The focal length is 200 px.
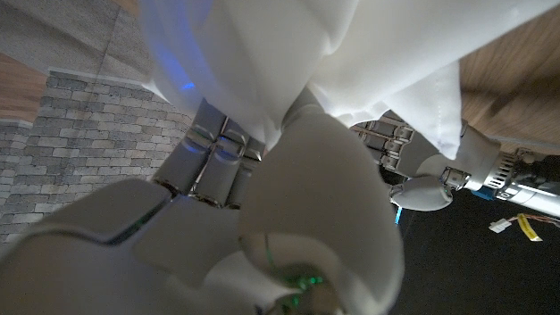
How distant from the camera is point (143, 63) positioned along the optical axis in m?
0.408

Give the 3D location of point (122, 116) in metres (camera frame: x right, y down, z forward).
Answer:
(-0.328, -0.079, 0.403)

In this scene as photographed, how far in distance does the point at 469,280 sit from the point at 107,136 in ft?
6.408

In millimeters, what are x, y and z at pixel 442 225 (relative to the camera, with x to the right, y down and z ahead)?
(1137, 442, 1421)

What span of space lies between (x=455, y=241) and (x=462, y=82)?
1.590 metres

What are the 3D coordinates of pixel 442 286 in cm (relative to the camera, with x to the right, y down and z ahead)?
(107.2, 79.4, 133.4)

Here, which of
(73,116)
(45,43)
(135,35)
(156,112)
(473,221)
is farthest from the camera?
(473,221)

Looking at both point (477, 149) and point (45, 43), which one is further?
point (45, 43)

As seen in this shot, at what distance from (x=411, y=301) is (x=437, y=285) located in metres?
0.193

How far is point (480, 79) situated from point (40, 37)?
0.603m

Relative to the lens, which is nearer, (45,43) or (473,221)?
(45,43)

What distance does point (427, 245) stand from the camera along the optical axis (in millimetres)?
1423

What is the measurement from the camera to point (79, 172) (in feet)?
1.197

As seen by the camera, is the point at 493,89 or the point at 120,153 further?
the point at 120,153

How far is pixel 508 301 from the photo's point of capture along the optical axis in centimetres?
120.3

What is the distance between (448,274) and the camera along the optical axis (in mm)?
1339

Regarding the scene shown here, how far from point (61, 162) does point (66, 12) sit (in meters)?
0.230

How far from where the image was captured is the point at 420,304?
4.458 ft

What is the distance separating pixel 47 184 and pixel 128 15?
0.317 meters

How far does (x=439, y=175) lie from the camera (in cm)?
28.5

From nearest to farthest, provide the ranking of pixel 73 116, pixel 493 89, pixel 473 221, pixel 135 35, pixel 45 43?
pixel 493 89 → pixel 45 43 → pixel 73 116 → pixel 135 35 → pixel 473 221

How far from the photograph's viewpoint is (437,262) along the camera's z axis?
1.379 meters

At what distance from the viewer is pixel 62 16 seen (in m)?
0.304
